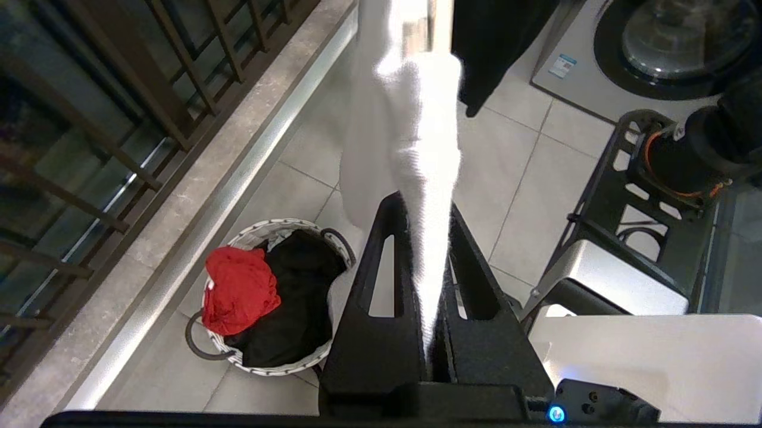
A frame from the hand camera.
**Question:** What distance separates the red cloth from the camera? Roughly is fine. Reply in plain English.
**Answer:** Around 88 cm.

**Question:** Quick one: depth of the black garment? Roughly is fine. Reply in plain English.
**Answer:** Close to 94 cm.

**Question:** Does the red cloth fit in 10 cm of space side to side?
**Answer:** no

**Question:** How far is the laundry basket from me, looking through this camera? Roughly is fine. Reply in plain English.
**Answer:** It's about 90 cm away.

